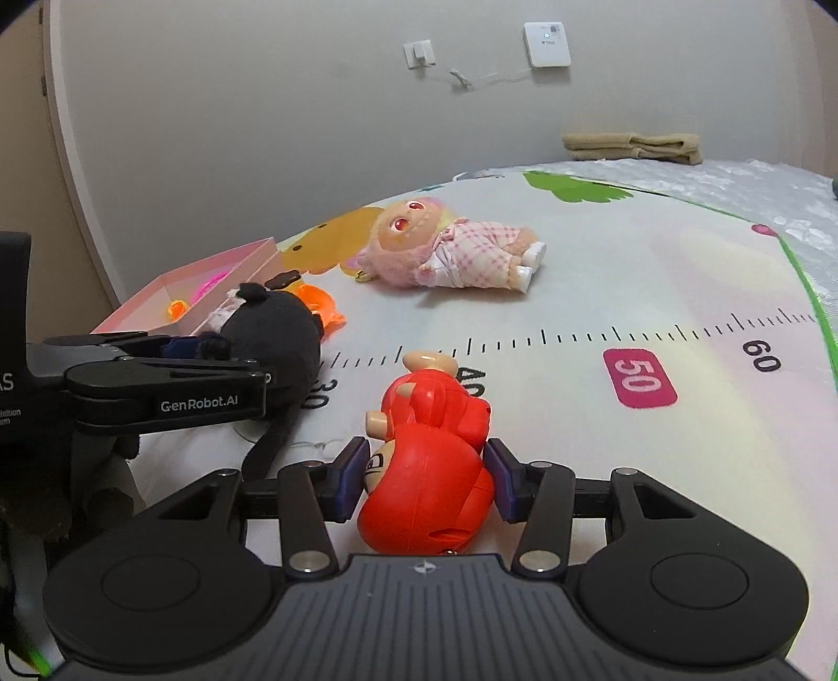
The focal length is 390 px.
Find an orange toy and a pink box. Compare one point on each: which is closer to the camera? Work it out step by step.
Orange toy: at (432, 490), depth: about 10.5 cm
Pink box: at (257, 261), depth: about 36.3 cm
Depths: 10.5 < 36.3
Answer: orange toy
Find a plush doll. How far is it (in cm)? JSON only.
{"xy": [417, 246], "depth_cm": 32.6}
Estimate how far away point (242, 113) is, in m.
1.027
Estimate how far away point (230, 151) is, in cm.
109.7
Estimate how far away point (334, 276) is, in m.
0.436
